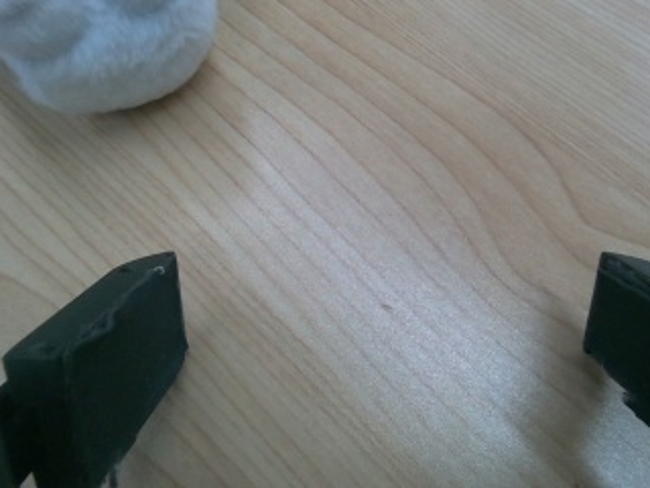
Estimate depth: the plush toy seen at x=98, y=47. Measure in cm. Digits only. (Use null if it's out of view.)
10.3

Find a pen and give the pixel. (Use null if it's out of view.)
null

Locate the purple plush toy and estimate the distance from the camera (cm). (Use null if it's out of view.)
null

